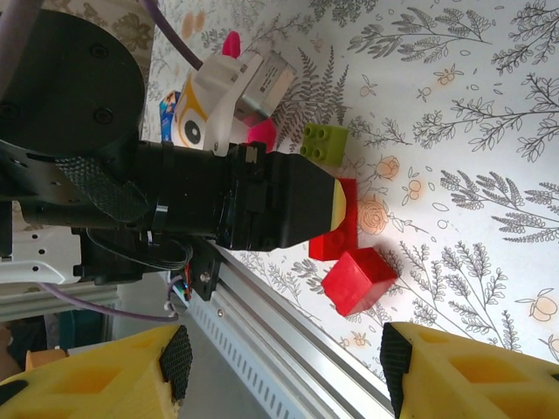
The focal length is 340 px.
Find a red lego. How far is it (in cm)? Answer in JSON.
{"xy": [360, 277], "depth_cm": 23.4}
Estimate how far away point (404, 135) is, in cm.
24.3
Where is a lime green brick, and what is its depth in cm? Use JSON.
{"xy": [323, 147], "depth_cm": 27.7}
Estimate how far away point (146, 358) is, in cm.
7.0
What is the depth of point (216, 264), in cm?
43.2
